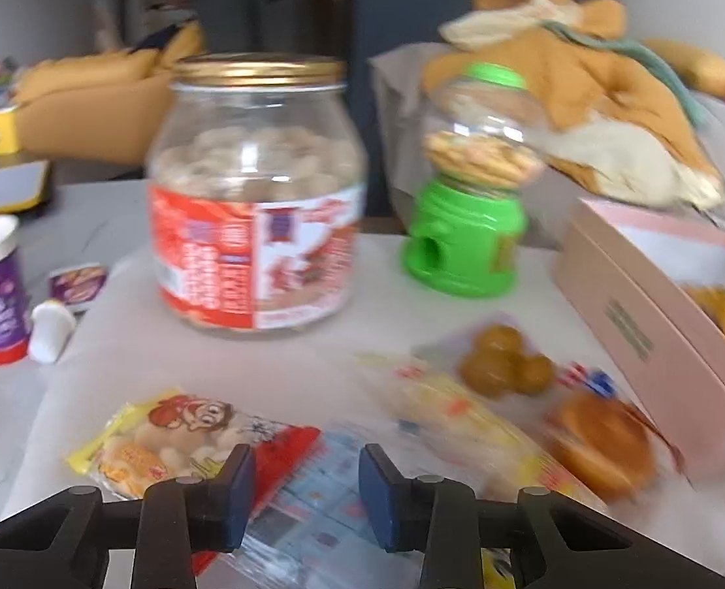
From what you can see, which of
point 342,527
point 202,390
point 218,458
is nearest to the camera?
point 342,527

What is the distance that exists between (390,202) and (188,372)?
1.556 m

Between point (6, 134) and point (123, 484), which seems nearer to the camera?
point (123, 484)

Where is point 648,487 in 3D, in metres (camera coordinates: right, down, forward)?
(0.139, 0.087, 0.191)

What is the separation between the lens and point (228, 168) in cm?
21.4

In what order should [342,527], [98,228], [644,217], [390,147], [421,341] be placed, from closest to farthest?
[342,527]
[421,341]
[644,217]
[98,228]
[390,147]

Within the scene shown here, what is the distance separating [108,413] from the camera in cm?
19.3

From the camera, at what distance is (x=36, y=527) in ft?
0.212

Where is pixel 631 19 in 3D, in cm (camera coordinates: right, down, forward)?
(101.3, -102.3, 138.6)

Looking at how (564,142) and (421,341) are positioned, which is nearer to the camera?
(421,341)

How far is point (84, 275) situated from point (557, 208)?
2.372ft

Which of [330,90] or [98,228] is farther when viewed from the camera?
[98,228]

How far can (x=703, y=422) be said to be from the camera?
191 mm

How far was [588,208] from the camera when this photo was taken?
308 mm

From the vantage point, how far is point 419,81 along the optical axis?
4.263ft

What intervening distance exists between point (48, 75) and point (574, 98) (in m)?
1.444

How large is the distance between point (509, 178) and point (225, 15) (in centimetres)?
118.2

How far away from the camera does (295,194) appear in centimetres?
22.4

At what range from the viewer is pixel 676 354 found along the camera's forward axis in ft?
0.711

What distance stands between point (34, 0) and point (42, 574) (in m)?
4.261

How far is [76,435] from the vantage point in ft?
0.584

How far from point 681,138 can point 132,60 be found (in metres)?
1.469

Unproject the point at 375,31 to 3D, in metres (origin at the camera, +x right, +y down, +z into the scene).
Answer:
(0.063, -0.853, 1.418)
